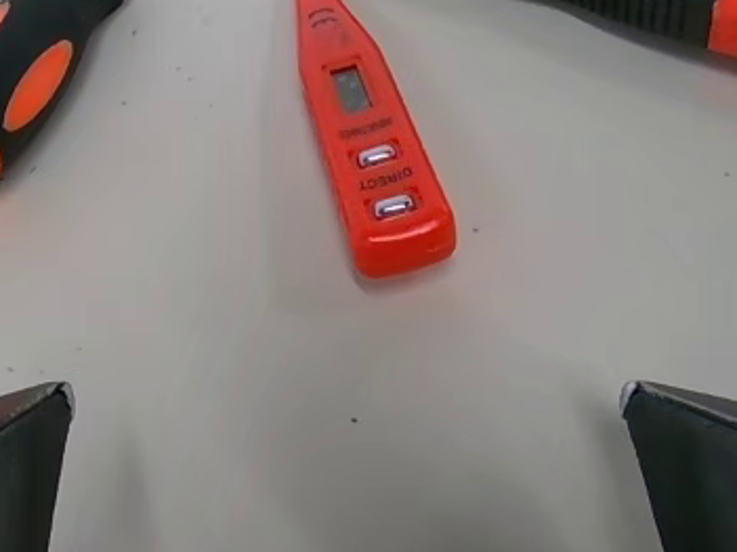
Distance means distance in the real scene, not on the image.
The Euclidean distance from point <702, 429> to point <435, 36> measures 12 centimeters.
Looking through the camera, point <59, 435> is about 10 centimeters away.
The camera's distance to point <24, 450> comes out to 8 centimeters.
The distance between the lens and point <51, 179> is 17 centimeters.
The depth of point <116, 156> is 17 centimeters.
